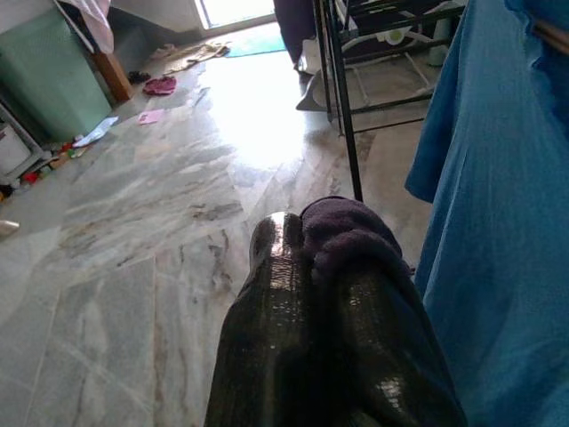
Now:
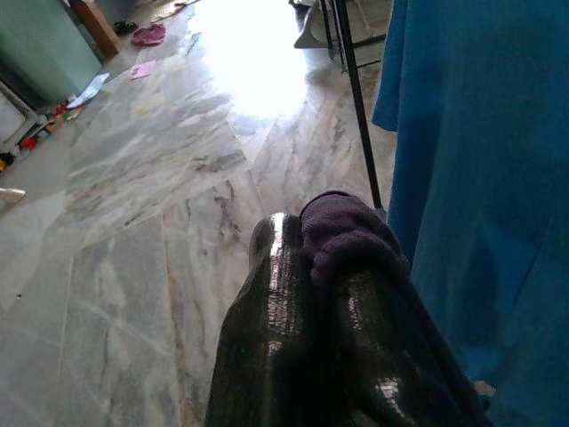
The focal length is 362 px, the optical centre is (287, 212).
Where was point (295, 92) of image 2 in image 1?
[293, 149]
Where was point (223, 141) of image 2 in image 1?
[222, 191]
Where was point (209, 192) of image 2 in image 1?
[204, 240]
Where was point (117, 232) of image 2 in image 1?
[108, 273]
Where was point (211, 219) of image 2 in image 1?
[203, 267]
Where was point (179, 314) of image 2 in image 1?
[162, 363]
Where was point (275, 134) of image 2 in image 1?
[272, 188]
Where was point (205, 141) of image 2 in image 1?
[205, 190]
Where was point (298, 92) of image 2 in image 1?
[296, 149]
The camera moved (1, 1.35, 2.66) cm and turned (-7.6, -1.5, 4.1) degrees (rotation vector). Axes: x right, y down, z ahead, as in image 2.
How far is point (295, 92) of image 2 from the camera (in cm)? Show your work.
Same point in image 1: (293, 149)
Lens distortion: small
With the camera's turn undone = (293, 149) rotated by (7.6, 1.5, -4.1) degrees = (296, 97)
Disparity in y = 97 − 92 = 5 px, too small to triangulate
Estimated depth ≈ 127.4 cm
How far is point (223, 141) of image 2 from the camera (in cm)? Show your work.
Same point in image 1: (222, 191)
Lens distortion: small
With the camera's turn undone = (222, 191) rotated by (7.6, 1.5, -4.1) degrees = (228, 147)
Disparity in y = 147 − 141 = 6 px, too small to triangulate
Estimated depth ≈ 122.0 cm
